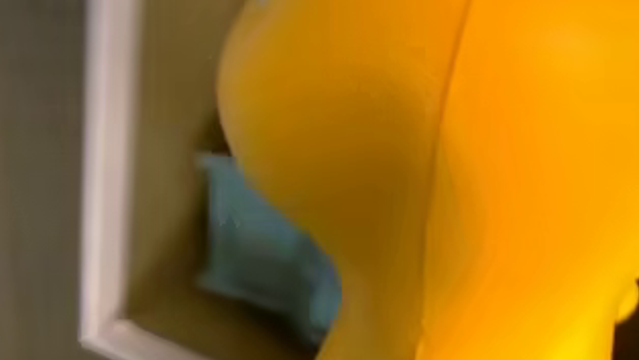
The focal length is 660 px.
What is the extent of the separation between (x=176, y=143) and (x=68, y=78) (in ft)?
0.47

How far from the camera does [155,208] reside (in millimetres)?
211

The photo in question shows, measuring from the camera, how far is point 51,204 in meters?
0.36

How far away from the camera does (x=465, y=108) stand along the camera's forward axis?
81 mm

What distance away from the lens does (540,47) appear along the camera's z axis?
0.08 m

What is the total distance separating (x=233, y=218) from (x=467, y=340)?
14.2cm

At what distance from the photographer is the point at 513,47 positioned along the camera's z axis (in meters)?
0.08

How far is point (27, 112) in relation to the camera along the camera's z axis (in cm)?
35.1

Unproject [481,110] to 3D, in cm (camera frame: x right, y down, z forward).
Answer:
(2.0, -0.9, 8.1)

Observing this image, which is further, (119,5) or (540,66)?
(119,5)

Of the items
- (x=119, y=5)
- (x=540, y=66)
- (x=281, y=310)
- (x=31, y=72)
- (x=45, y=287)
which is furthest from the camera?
(x=45, y=287)

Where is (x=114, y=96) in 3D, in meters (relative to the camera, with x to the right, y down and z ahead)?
(-0.052, -0.021, 0.188)

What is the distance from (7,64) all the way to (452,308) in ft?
1.06

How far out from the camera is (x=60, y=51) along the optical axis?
1.090ft

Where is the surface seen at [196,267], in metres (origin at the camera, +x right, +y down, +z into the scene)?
(-0.039, 0.029, 0.226)

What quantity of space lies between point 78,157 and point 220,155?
150mm

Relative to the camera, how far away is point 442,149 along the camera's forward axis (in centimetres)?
8.1

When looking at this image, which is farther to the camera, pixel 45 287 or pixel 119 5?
pixel 45 287

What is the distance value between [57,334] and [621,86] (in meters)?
0.35

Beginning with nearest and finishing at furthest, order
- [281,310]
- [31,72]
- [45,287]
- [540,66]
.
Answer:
[540,66] → [281,310] → [31,72] → [45,287]

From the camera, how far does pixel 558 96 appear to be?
82 millimetres

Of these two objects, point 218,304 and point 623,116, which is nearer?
point 623,116
